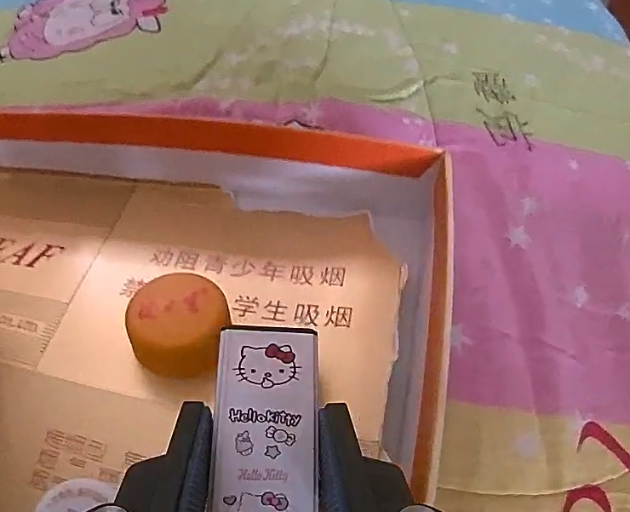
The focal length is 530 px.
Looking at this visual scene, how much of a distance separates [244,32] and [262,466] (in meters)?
0.23

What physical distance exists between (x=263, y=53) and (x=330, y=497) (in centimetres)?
22.1

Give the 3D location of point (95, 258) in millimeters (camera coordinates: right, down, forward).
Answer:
(-74, 0, 168)

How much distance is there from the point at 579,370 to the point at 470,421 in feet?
0.14

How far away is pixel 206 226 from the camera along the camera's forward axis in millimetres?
178

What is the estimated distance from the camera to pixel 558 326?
6.43 inches

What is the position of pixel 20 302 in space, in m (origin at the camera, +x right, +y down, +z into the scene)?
(-0.099, 0.015, 0.157)

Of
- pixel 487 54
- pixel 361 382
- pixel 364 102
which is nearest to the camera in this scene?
pixel 361 382

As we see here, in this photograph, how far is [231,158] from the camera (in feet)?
0.58

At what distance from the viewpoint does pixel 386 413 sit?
0.13m

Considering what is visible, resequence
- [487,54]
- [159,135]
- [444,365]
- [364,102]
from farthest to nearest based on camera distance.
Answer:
[487,54], [364,102], [159,135], [444,365]

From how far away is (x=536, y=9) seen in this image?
0.31m

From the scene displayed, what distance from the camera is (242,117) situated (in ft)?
0.72

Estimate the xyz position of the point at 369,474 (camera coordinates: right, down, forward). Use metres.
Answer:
(0.011, 0.041, 0.094)

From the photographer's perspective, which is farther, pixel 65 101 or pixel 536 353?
pixel 65 101

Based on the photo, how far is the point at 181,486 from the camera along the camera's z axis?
86 millimetres

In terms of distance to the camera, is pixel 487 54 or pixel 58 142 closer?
pixel 58 142

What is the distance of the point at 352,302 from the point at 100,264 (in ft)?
0.28

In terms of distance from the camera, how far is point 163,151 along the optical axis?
179 mm

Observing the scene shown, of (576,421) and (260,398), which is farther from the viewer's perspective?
(576,421)

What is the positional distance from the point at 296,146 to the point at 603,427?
5.28 inches

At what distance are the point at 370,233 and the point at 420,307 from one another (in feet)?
0.12

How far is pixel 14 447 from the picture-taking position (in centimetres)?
12.7
